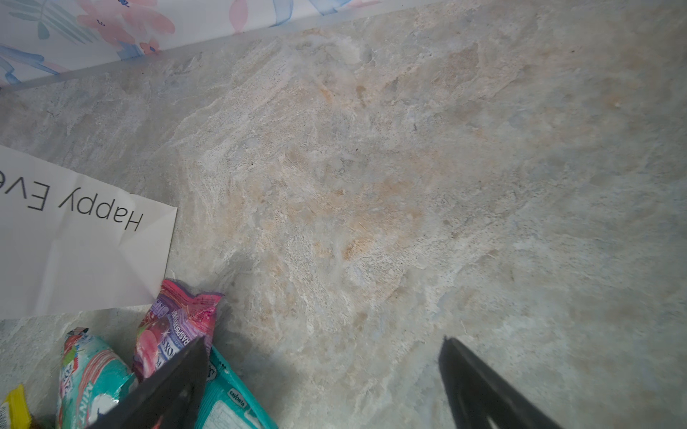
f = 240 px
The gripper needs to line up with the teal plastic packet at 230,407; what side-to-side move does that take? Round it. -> Left: 9 cm.
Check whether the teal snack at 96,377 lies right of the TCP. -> No.
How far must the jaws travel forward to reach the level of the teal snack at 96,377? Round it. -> 7 cm.
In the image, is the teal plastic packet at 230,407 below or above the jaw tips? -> Below.
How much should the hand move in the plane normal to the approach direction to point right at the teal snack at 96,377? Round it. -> Left: 21 cm, down: 14 cm.
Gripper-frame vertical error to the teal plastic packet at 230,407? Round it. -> Down: 15 cm.
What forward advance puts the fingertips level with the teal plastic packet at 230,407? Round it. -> 6 cm.
